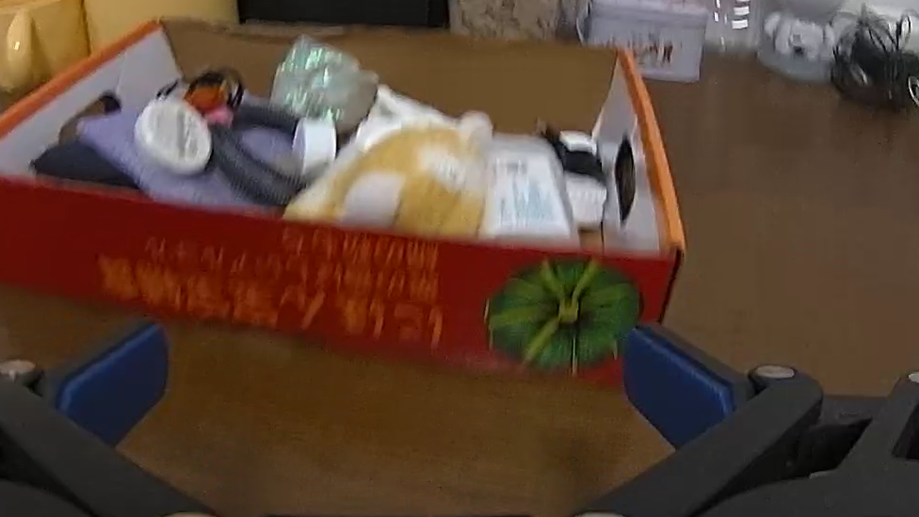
- If this photo were printed as a transparency, would the small white cap at (314, 141) appear on the right or left when viewed face-up?
- Left.
- Which way do you tap the small white cap at (314, 141), left or right in this view, to close the gap between it and the white bottle cap at (173, 137)?
- Left.
